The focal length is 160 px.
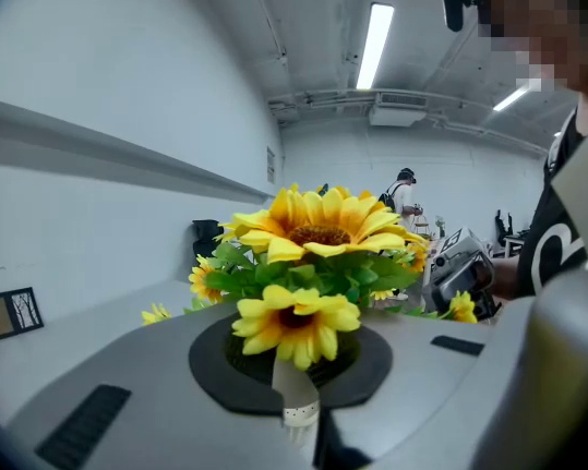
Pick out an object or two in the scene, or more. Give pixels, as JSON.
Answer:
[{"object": "blooms", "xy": [314, 231]}]

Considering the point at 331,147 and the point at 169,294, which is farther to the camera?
the point at 331,147

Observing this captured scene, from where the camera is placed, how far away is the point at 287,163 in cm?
295.7

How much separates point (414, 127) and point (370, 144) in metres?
1.06

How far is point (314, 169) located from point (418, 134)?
2253 millimetres

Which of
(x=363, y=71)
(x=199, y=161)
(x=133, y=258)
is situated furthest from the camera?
(x=363, y=71)

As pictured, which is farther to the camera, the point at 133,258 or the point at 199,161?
the point at 199,161

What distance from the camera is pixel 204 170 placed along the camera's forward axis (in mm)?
975

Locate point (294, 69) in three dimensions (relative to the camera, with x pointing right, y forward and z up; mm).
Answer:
(40, 1593, 2252)

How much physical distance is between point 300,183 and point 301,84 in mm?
1701

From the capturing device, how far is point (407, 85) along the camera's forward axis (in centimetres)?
184.3

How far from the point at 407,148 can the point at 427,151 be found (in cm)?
44.3

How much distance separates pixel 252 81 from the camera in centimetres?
150.8

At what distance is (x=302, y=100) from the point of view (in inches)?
80.92

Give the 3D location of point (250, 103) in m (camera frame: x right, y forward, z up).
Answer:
(-0.499, 1.522, 1.542)

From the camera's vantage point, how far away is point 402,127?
250.1cm

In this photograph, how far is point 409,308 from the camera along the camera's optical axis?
5.711ft

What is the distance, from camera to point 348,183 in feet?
9.34
